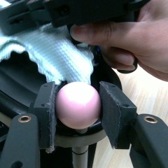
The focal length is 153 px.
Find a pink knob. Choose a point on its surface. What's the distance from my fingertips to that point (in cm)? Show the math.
Where the fingertips would meet: at (77, 94), depth ≈ 11.4 cm
Pink knob: at (78, 104), depth ≈ 8.0 cm
Ahead = object depth − fingertip depth = 8.0 − 11.4 = -3.4 cm
Right of the fingertips ≈ -0.2 cm
Down from the fingertips ≈ 0.3 cm
Total distance = √(ahead² + right² + down²) = √((-3.4)² + (-0.2)² + 0.3²) = 3.4 cm
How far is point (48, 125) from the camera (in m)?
0.071
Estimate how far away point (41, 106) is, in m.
0.072
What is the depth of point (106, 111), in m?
0.082
